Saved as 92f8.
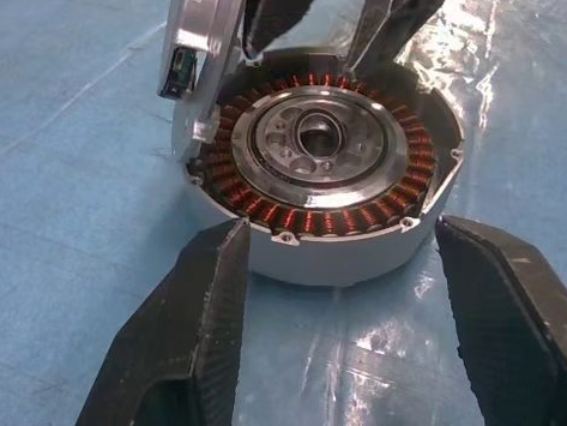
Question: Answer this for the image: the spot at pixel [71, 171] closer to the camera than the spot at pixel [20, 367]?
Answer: No

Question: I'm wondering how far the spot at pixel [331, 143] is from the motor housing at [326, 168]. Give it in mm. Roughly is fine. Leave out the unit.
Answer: 12

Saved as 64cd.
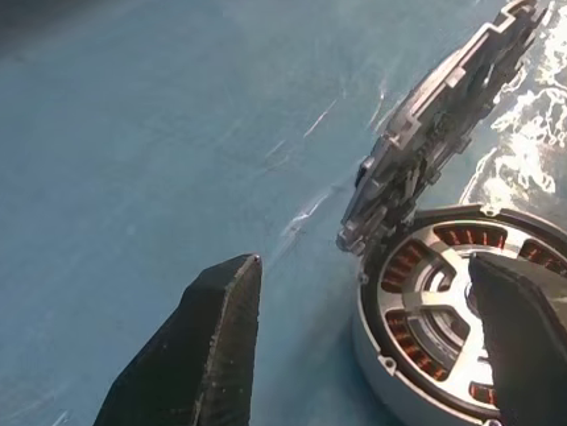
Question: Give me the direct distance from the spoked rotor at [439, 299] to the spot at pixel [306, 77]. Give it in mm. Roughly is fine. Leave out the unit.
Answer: 202

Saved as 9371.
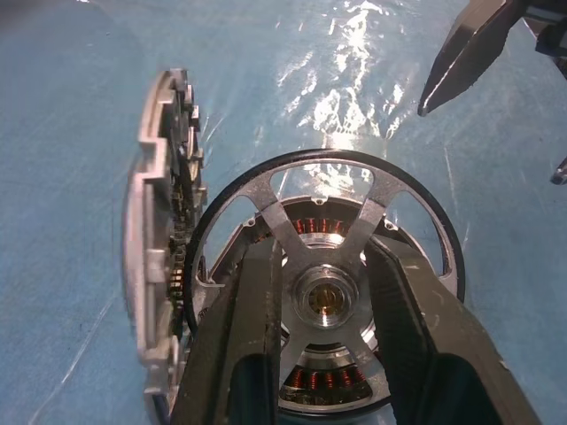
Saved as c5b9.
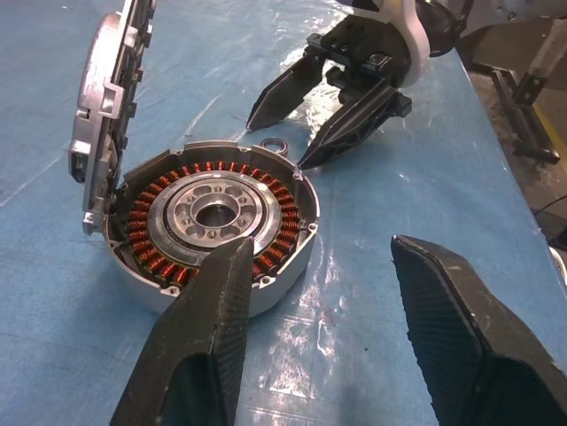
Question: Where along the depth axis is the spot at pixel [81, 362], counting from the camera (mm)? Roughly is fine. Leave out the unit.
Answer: 131

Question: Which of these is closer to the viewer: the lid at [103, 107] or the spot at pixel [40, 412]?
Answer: lid at [103, 107]

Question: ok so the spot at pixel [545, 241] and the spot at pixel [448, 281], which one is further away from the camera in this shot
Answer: spot at pixel [545, 241]

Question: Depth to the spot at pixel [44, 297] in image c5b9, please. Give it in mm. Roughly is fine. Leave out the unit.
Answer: 148

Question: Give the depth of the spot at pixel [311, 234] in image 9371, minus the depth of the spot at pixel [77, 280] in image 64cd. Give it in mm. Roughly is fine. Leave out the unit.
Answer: -121

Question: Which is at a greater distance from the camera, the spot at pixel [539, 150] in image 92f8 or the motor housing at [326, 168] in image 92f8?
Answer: spot at pixel [539, 150] in image 92f8

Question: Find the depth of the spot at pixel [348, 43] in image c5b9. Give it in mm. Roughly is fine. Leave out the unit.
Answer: 219

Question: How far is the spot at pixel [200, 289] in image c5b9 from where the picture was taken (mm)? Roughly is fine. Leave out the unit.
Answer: 75

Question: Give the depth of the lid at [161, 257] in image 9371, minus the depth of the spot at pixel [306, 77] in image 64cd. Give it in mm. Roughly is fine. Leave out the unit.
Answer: -256

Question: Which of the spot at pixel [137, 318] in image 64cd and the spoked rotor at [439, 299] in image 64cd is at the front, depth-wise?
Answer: spoked rotor at [439, 299] in image 64cd

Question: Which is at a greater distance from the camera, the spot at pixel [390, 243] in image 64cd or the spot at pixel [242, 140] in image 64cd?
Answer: spot at pixel [242, 140] in image 64cd

